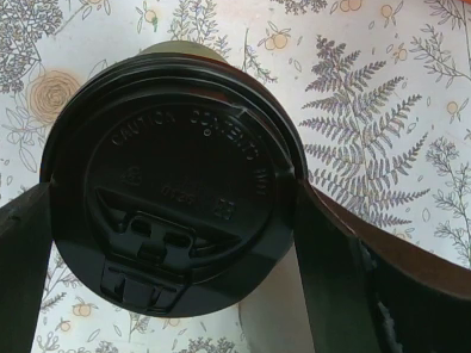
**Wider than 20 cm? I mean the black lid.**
no

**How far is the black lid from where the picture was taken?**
13.9 cm

